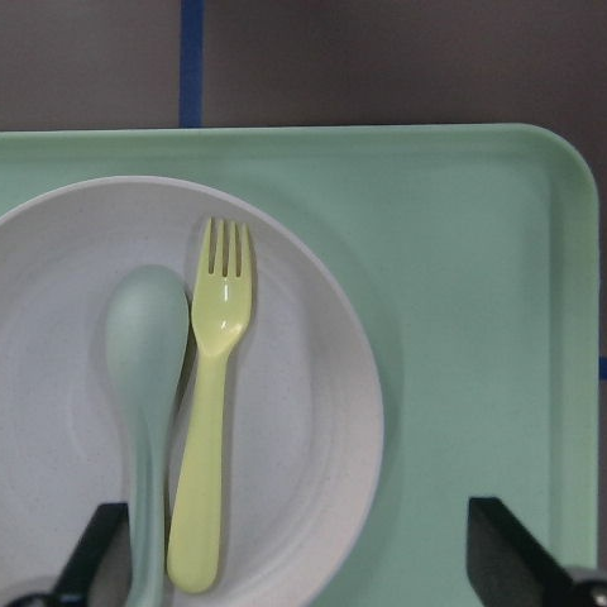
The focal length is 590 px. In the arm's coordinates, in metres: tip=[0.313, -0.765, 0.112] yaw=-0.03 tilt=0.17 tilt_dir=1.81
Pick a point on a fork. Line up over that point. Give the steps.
Fork: pixel (221, 294)
Where the gripper would land: (291, 448)
Offset right in the picture ≈ -0.028 m
Offset up in the picture ≈ 0.068 m
Picture right, in the arm's axes = (cos(yaw), sin(yaw)) = (cos(-0.03), sin(-0.03)) = (1.000, -0.030)
Picture up, in the arm's axes = (-sin(yaw), cos(yaw)) = (0.030, 1.000)
Move = offset right × picture right + offset up × picture up = -0.028 × (1.000, -0.030) + 0.068 × (0.030, 1.000) = (-0.026, 0.069) m
New position = tip + move = (0.313, -0.765) + (-0.026, 0.069) = (0.287, -0.696) m
Length of the move = √((-0.026)² + 0.069²) = 0.074 m
Lined up before moving (within 0.02 m)? 0.074 ≥ 0.02, so no
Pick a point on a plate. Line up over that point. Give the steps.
Plate: pixel (14, 443)
Where the gripper would land: (291, 448)
Offset right in the picture ≈ -0.124 m
Offset up in the picture ≈ 0.004 m
Picture right, in the arm's axes = (cos(yaw), sin(yaw)) = (cos(-0.03), sin(-0.03)) = (1.000, -0.030)
Picture up, in the arm's axes = (-sin(yaw), cos(yaw)) = (0.030, 1.000)
Move = offset right × picture right + offset up × picture up = -0.124 × (1.000, -0.030) + 0.004 × (0.030, 1.000) = (-0.124, 0.008) m
New position = tip + move = (0.313, -0.765) + (-0.124, 0.008) = (0.189, -0.757) m
Length of the move = √((-0.124)² + 0.008²) = 0.124 m
Lined up before moving (within 0.02 m)? 0.124 ≥ 0.02, so no
